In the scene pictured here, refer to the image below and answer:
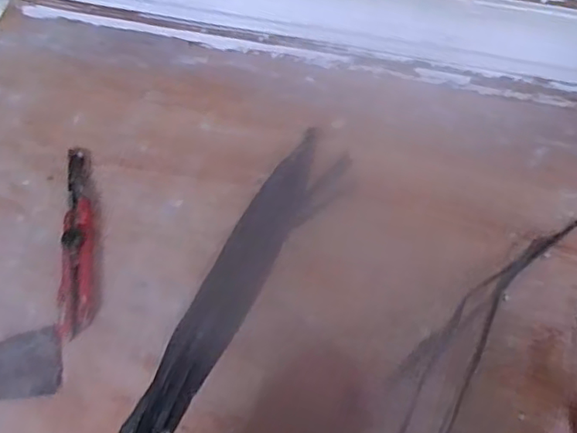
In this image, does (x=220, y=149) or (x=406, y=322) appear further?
(x=220, y=149)

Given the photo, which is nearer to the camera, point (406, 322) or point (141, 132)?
point (406, 322)

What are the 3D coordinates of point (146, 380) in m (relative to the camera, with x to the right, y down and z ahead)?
(-0.124, 0.144, 0.577)

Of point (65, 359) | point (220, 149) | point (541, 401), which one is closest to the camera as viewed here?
point (541, 401)

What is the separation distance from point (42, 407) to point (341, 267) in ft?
0.96

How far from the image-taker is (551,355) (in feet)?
1.79

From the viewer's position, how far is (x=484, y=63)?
59.6 cm

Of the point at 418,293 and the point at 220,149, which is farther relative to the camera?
the point at 220,149

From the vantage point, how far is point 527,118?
62.6cm

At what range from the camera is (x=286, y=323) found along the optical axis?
0.58m

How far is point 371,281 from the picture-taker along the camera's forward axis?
0.59 meters

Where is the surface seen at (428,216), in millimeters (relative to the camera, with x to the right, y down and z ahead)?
(140, 0, 606)

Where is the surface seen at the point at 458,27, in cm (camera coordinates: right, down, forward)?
(17.0, -18.9, 59.1)

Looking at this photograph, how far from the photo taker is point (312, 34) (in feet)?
2.02

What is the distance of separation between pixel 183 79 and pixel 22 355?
318mm

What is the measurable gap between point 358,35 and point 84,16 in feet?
0.98

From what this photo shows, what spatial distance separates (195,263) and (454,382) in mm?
262

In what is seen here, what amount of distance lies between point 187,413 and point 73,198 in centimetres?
24.2

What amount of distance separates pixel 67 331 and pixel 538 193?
0.47 meters

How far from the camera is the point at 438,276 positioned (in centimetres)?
57.6

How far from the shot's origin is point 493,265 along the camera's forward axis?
0.57m

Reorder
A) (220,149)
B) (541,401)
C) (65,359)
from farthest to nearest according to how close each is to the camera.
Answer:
(220,149) > (65,359) > (541,401)

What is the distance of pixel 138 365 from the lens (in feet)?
1.91
